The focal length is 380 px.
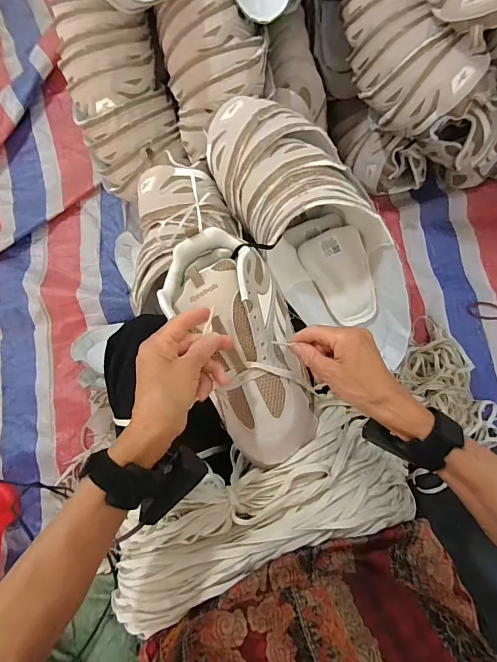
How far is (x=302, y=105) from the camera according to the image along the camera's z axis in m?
0.653

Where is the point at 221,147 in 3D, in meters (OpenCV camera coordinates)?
(-0.035, -0.239, 0.497)

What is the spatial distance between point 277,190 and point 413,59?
317mm

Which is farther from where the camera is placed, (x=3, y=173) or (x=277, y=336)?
(x=3, y=173)

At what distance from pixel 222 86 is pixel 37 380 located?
65.7cm

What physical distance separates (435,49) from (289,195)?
0.334 m

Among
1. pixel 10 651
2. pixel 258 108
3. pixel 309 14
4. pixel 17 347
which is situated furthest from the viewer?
pixel 17 347

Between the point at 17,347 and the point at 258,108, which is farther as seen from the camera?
the point at 17,347

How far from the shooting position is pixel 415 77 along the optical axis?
55.6cm

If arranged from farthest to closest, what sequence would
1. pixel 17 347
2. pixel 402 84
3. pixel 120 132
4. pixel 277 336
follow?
1. pixel 17 347
2. pixel 120 132
3. pixel 402 84
4. pixel 277 336

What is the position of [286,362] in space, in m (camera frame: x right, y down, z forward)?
(0.043, 0.035, 0.418)

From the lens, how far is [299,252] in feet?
1.725

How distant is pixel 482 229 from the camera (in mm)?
789

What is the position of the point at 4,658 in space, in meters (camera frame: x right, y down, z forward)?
(-0.159, 0.214, 0.243)

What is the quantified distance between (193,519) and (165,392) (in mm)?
157

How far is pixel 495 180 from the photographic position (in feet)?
2.588

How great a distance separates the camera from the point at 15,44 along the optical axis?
37.54 inches

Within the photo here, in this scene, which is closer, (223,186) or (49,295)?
(223,186)

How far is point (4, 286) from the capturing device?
83.4 cm

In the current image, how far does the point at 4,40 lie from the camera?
3.135 ft

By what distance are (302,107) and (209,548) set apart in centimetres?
68.0

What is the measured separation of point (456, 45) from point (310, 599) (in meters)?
0.711

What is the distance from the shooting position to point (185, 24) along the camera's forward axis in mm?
586
